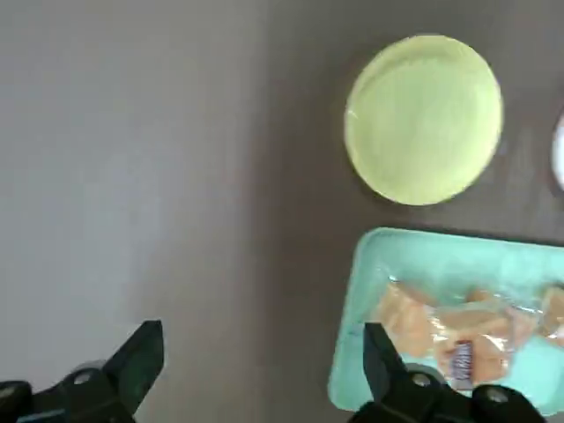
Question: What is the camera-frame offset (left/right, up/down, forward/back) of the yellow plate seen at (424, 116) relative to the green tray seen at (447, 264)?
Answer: left: 5.1 centimeters, up: 17.9 centimeters and back: 5.2 centimeters

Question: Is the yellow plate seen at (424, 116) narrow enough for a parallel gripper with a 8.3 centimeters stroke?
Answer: no

